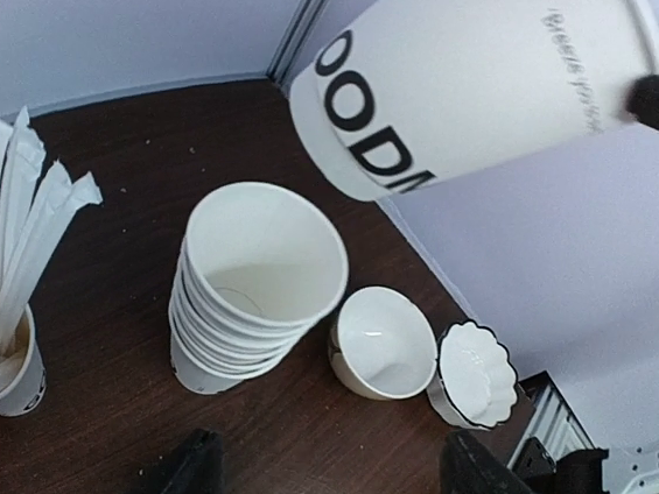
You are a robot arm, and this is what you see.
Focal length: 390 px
Compute the depth difference, point column 247, row 493 minus point column 57, row 181.

Estimated 5.7 in.

Give the depth of point column 35, row 118 relative to the camera.

Somewhere near 15.1 in.

the depth at point column 219, row 325?

Estimated at 7.4 in.

Report the depth value at point column 207, row 318.

7.5 in from the camera.

Find the distance between point column 502, row 302 and the camera.

22.4 in from the camera.

Is point column 268, row 474 in excess of 5 in from the lens?

yes

